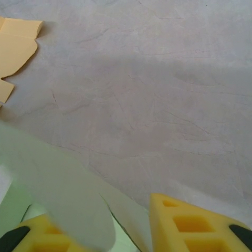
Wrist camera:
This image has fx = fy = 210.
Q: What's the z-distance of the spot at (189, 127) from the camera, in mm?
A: From where the picture was taken, the spot at (189, 127) is about 213mm away.
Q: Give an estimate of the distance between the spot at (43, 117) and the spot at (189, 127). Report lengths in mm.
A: As the crow flies, the spot at (43, 117) to the spot at (189, 127) is 203mm.
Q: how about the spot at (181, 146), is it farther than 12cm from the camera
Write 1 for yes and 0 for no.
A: 1
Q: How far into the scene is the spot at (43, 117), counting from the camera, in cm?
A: Seen from the camera, the spot at (43, 117) lies at a depth of 29.6cm.
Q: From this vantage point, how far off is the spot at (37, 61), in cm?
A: In camera coordinates, the spot at (37, 61) has a depth of 36.4cm.
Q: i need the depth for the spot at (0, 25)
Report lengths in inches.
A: Seen from the camera, the spot at (0, 25) lies at a depth of 18.6in.
